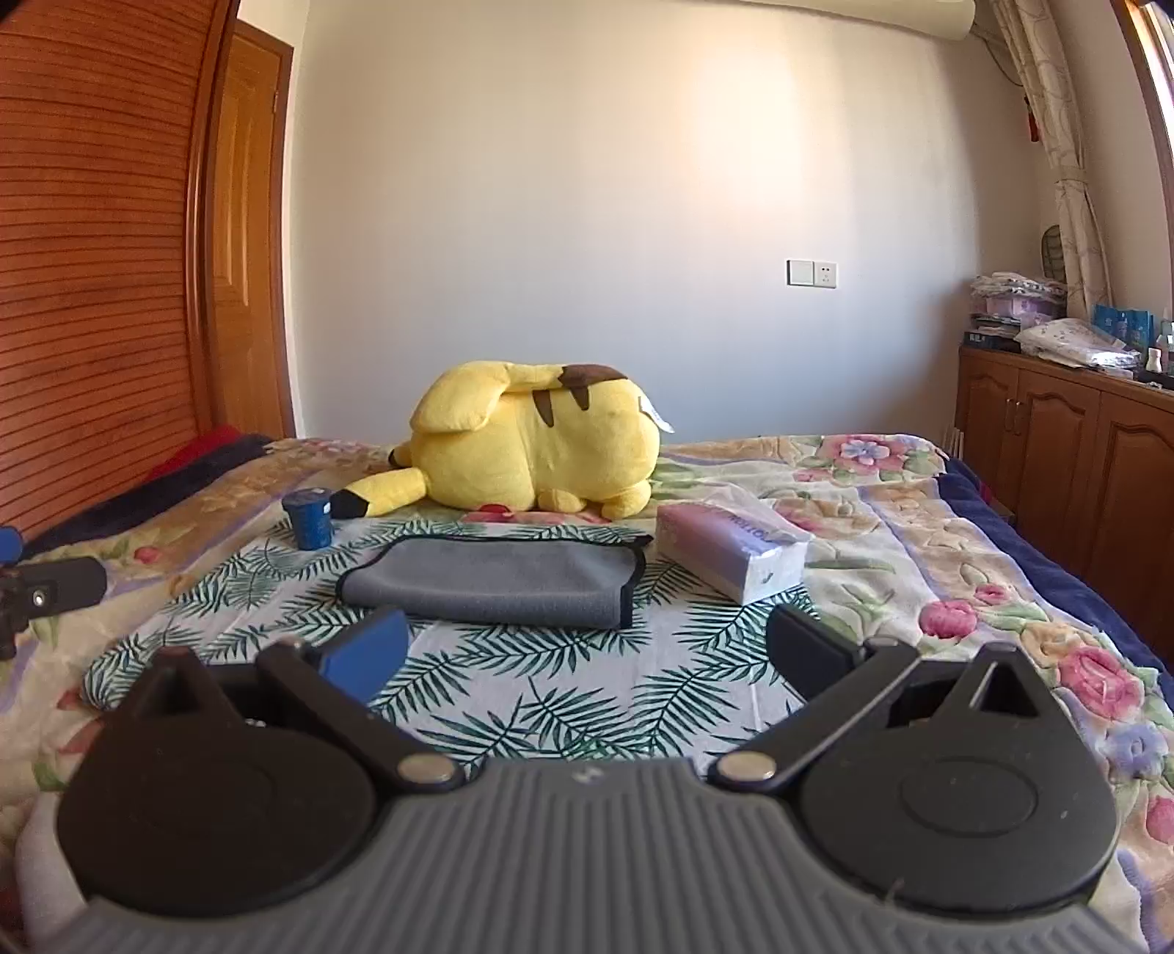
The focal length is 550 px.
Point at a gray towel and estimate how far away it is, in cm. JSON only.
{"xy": [577, 584], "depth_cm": 51.9}
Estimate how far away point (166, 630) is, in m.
0.414
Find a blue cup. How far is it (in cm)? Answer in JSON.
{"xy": [307, 508], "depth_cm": 60.6}
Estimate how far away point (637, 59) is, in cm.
142.2
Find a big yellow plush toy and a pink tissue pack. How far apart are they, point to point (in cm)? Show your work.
Big yellow plush toy: at (560, 439), depth ≈ 78.6 cm
Pink tissue pack: at (727, 538), depth ≈ 51.6 cm
Offset across the image ≈ 21.2 cm
Depth offset = 78.6 - 51.6 = 27.0 cm
Straight-line distance = sqrt(offset across the image^2 + depth offset^2) = sqrt(21.2^2 + 27.0^2) = 34.3 cm
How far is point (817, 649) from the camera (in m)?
0.100
